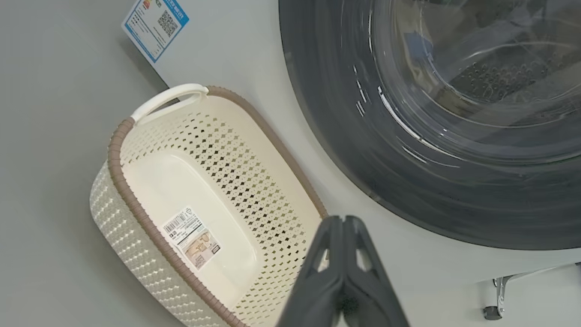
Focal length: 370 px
* **the door @ column 537, row 212 depth value (m):** 0.370
* **the spot at pixel column 574, row 197 depth value (m):** 0.347
* **the spot at pixel column 154, row 22 depth value (m):** 0.538
* **the spot at pixel column 462, row 91 depth value (m):** 0.403
